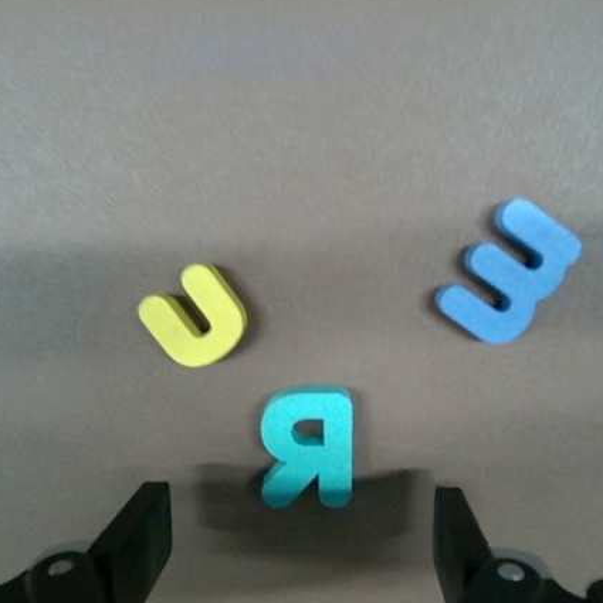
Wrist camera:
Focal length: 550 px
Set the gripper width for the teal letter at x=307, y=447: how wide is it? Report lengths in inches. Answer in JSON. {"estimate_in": 1.0}
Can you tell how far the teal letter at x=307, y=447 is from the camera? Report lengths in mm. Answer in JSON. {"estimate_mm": 154}
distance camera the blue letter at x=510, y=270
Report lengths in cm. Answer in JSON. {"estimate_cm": 14.6}
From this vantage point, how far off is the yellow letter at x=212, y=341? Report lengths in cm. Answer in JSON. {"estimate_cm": 14.8}
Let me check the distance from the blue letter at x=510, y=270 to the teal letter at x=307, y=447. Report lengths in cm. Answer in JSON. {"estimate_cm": 7.4}
